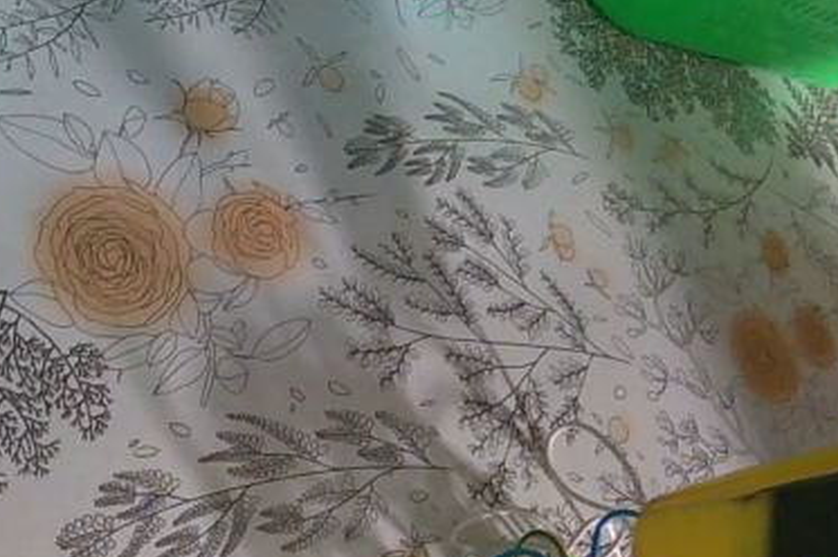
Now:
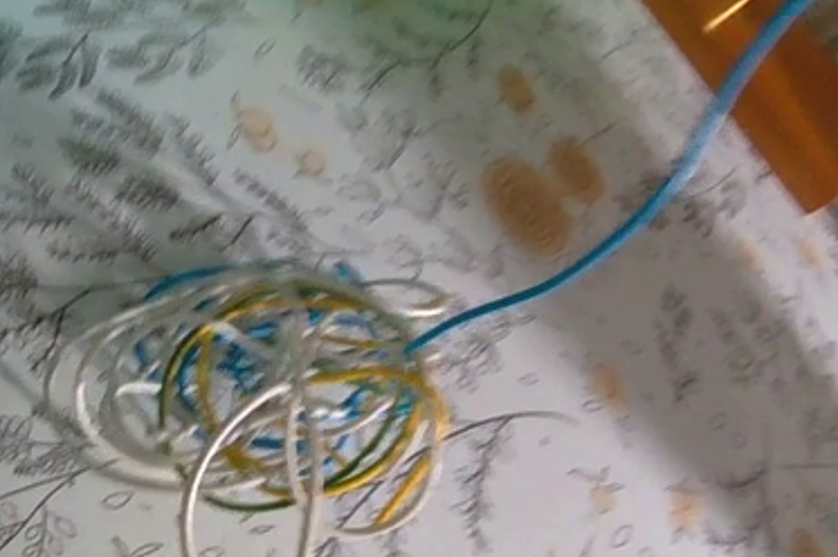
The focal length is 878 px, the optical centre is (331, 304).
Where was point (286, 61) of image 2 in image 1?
[594, 191]
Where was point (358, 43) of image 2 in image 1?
[651, 187]
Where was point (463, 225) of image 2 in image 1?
[708, 359]
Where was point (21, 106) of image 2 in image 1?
[405, 188]
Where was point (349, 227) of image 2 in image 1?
[617, 337]
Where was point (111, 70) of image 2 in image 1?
[468, 173]
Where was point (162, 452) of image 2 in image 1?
[455, 471]
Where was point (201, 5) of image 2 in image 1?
[539, 134]
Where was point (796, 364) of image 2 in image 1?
out of view
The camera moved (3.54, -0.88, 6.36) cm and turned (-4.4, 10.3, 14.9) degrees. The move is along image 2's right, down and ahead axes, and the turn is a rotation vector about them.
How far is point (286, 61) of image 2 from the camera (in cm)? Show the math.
In image 1: (594, 191)
Lens distortion: small
With the camera's turn undone = (594, 191) rotated by (4.4, -10.3, -14.9) degrees = (388, 84)
Disparity in x = 388 - 286 = 102 px
Pixels from centre = 388 - 331 = 57 px
Depth = (focal length × move right - pixels from centre × move ahead) / disparity = (878 × 3.54 - 57 × 6.36) / 102 = (3108.12 - 362.52) / 102 = 2745.6 / 102 = 26.9 cm
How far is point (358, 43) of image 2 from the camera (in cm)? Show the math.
In image 1: (651, 187)
Lens distortion: small
With the camera's turn undone = (651, 187) rotated by (4.4, -10.3, -14.9) degrees = (439, 68)
Disparity in x = 439 - 358 = 81 px
Pixels from centre = 439 - 331 = 108 px
Depth = (focal length × move right - pixels from centre × move ahead) / disparity = (878 × 3.54 - 108 × 6.36) / 81 = (3108.12 - 686.88) / 81 = 2421.24 / 81 = 29.9 cm
